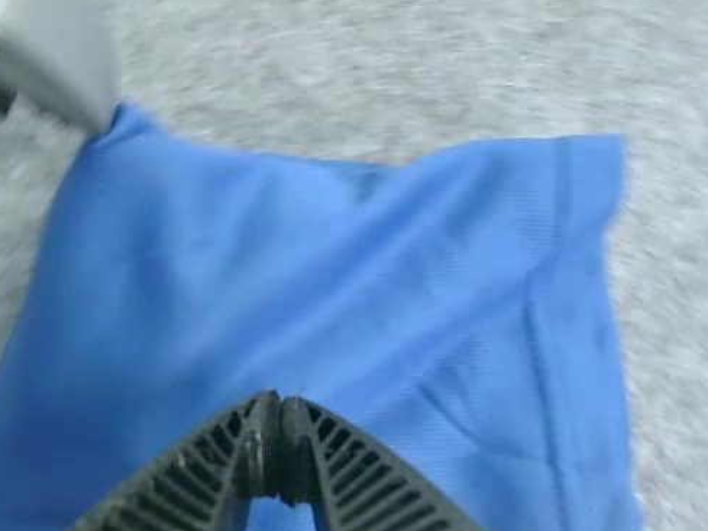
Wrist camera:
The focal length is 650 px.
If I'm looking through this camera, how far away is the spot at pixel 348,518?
9.2 centimetres, roughly.

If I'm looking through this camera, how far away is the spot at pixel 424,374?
18.8 centimetres, roughly.

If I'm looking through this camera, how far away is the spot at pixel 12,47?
13.4 centimetres, roughly.

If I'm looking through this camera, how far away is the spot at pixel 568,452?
18.3 centimetres, roughly.

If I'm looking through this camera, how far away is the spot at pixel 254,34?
26.2 centimetres, roughly.

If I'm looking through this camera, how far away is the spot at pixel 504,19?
26.5 centimetres, roughly.

